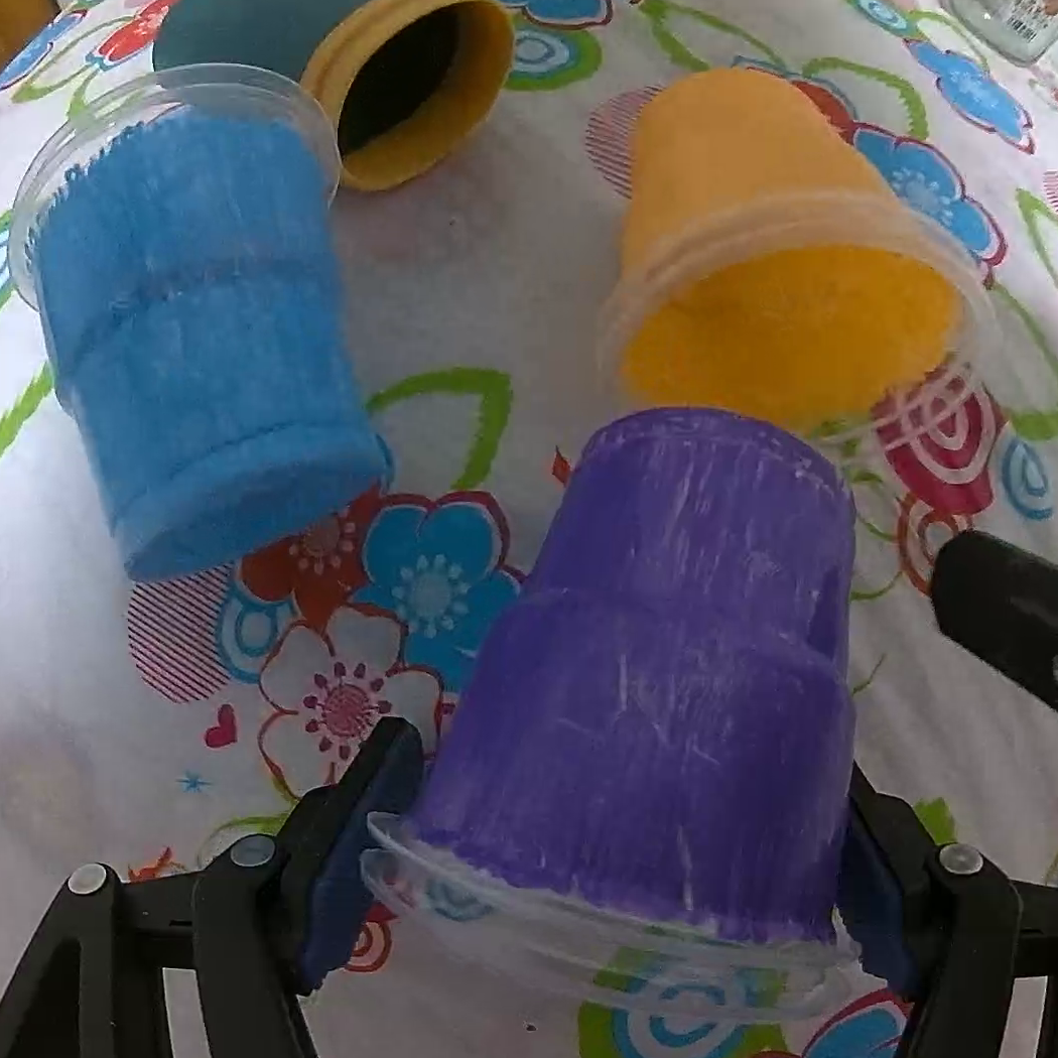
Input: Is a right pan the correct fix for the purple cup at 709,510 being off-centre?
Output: yes
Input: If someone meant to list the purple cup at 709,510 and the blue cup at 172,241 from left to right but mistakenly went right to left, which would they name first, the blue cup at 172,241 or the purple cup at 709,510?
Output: the purple cup
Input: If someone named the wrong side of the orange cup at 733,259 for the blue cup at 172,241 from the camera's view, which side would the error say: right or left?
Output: right
